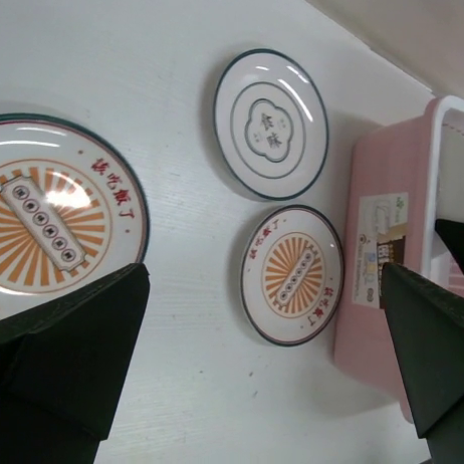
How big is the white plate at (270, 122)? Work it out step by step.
Actual span ≈ 18.0 cm
Opposite edges: (247, 52), (295, 196)
Apparent span = sqrt((295 - 247)^2 + (196 - 52)^2) = 152 px
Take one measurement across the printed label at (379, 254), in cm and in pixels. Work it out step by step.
Actual span ≈ 14.7 cm
Opposite edges: (376, 307), (384, 195)
Apparent span = sqrt((384 - 376)^2 + (307 - 195)^2) = 112 px
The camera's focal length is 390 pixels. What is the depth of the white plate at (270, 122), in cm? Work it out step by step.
Distance from the camera = focal length * actual span / apparent span = 390 * 18.0 / 152 = 46.2 cm
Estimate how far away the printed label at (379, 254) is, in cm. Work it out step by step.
Distance from the camera = focal length * actual span / apparent span = 390 * 14.7 / 112 = 51.2 cm
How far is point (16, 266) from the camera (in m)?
0.315
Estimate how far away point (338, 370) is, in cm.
57.7
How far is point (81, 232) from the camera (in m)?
0.346
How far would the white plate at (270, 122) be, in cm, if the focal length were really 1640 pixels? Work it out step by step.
Distance from the camera = focal length * actual span / apparent span = 1640 * 18.0 / 152 = 194.2 cm
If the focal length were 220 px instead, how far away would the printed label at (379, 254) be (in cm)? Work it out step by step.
Distance from the camera = focal length * actual span / apparent span = 220 * 14.7 / 112 = 28.9 cm
